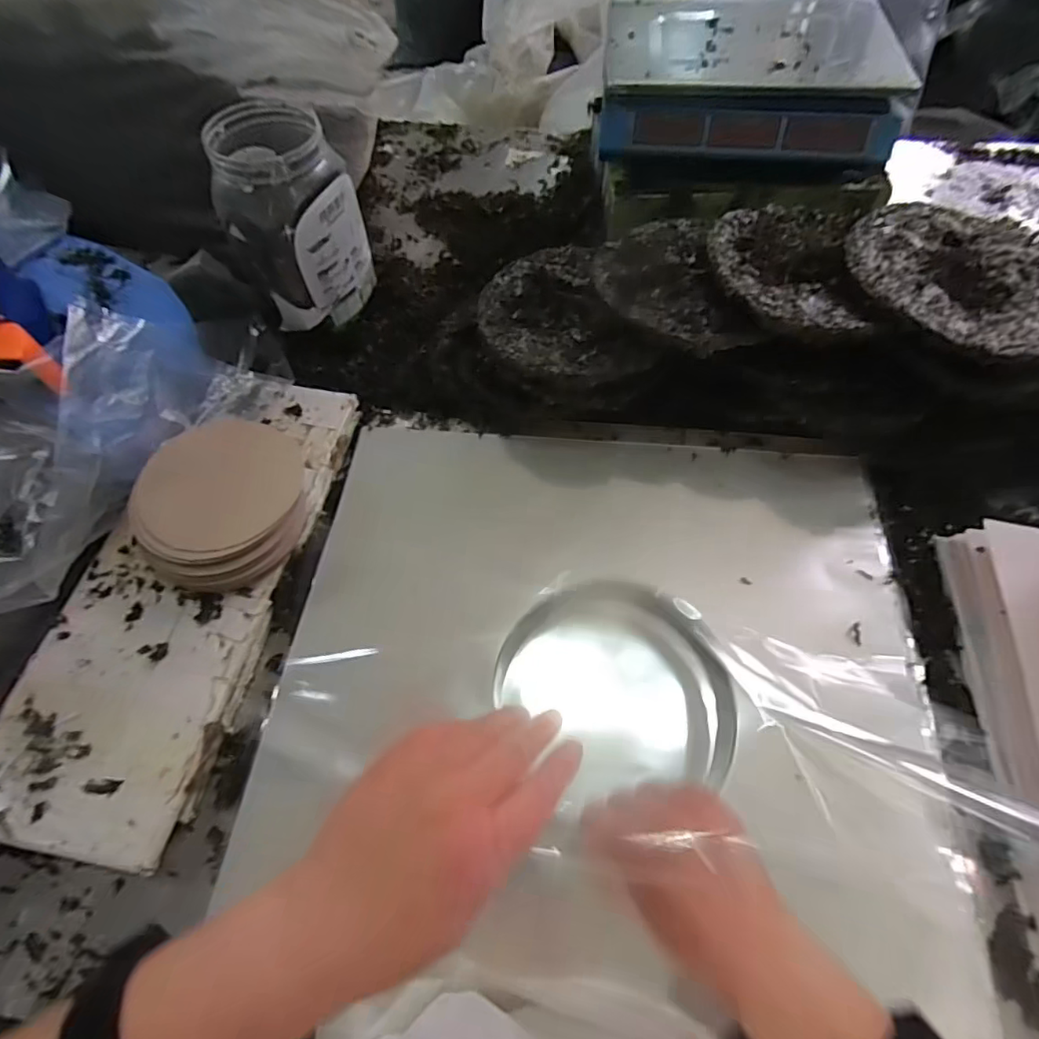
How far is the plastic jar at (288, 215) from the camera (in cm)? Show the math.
Edge pixels: (249, 99), (338, 327)
Actual size ≈ 26.8 cm
Size in pixels = √((338 − 249)² + (327 − 99)²) = 245 px
Focal length ≈ 540 px
Distance = focal length × actual size / size in pixels = 540 × 26.8 / 245 = 59.1 cm
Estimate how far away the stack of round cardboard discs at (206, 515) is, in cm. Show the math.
Edge pixels: (126, 512), (308, 512)
Actual size ≈ 16.6 cm
Size in pixels = 308 − 126 = 182 px
Distance = focal length × actual size / size in pixels = 540 × 16.6 / 182 = 49.3 cm
